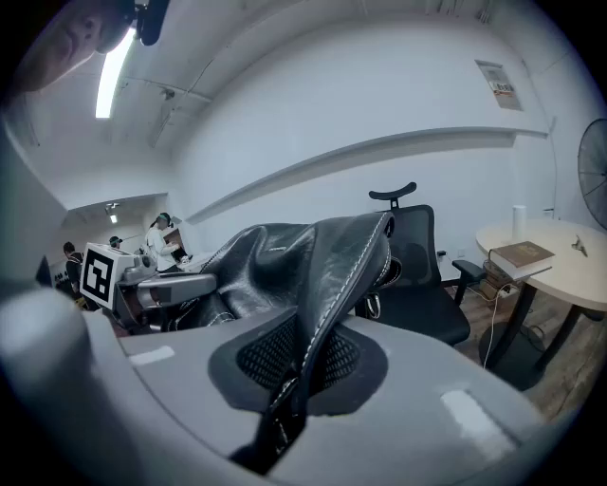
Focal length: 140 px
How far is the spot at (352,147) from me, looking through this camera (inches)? 41.6 inches
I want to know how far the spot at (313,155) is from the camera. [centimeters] 114.4 centimeters
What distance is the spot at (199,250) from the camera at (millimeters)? 2577 millimeters
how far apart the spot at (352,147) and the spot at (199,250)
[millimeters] 3142 millimeters
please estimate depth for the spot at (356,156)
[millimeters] 1127 millimeters
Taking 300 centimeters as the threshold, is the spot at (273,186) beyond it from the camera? No
